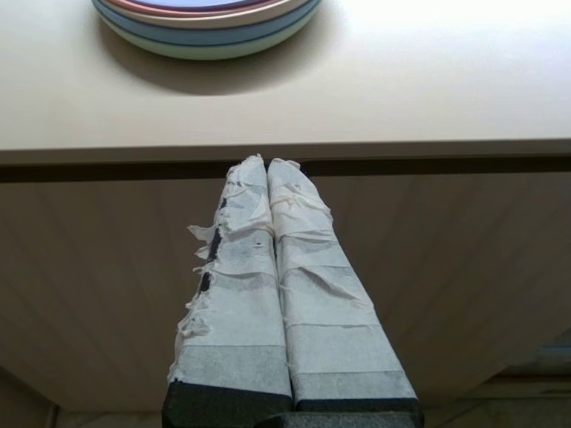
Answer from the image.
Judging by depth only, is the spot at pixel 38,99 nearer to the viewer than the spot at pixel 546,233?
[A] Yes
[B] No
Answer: [A]
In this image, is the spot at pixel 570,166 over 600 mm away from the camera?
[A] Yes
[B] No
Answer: [B]
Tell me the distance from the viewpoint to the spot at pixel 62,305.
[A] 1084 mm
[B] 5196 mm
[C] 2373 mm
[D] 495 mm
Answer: [D]
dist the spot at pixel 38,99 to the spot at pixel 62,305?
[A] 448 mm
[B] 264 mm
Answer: [B]
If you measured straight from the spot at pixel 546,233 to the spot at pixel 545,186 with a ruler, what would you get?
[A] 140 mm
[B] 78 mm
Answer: [B]
